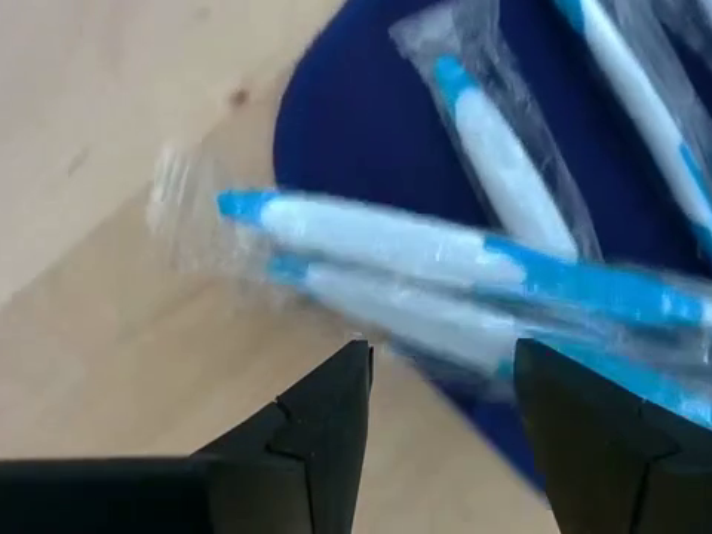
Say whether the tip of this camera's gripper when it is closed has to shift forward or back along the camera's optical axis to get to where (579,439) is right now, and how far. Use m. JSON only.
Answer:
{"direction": "back", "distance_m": 0.036}

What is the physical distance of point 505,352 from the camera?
11.3cm

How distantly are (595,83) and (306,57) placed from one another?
0.243 ft

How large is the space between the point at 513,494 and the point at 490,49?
121mm

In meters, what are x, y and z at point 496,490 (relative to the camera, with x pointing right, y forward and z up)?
(0.040, 0.131, -0.063)

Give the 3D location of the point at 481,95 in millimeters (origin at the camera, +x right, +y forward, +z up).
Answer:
(31, 115, 42)

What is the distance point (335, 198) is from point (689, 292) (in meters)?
0.09

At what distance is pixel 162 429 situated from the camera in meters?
0.12

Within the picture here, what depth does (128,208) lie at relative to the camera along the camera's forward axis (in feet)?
0.39

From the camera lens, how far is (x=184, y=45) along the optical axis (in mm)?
116

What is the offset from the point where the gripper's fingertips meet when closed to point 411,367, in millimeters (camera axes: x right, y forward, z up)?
(-4, 19, -6)

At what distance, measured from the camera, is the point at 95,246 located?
11.8 cm

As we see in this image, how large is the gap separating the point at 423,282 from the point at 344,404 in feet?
0.14

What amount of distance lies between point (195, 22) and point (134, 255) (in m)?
0.06

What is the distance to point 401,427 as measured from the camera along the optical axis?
12.8 centimetres

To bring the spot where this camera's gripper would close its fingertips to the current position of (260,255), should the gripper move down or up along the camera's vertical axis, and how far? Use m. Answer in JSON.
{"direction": "up", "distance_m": 0.023}

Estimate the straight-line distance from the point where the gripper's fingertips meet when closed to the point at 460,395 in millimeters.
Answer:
26

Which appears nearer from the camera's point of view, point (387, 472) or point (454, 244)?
point (454, 244)

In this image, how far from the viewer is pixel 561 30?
11.9 cm

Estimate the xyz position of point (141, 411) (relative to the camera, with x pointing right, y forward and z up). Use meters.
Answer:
(-0.052, 0.122, -0.036)

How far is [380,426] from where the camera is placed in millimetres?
127

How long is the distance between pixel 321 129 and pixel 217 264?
0.136 feet

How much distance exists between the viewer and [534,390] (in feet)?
0.30
